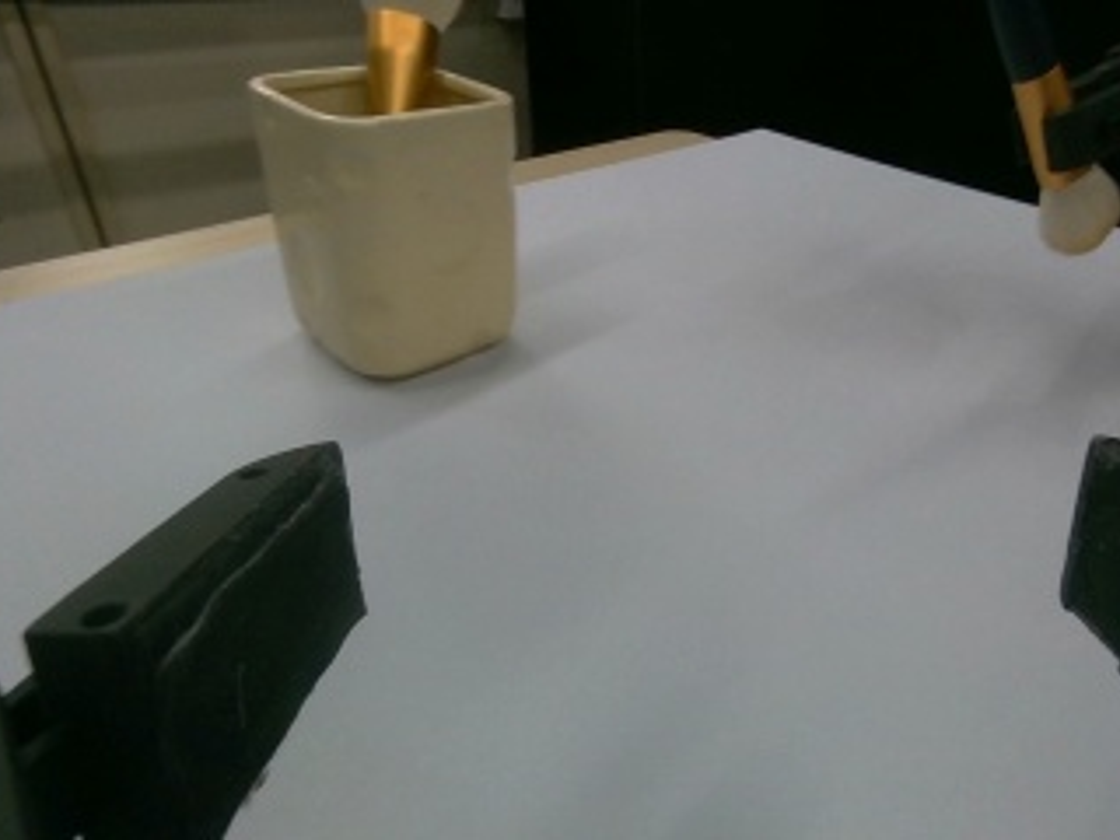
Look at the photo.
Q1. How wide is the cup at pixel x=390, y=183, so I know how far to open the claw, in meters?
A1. 0.095 m

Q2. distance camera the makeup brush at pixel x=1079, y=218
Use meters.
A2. 0.301 m

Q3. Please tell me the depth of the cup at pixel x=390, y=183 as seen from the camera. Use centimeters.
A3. 27.0 cm

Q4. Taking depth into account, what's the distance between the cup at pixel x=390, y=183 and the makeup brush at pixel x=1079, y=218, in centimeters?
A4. 26.7 cm

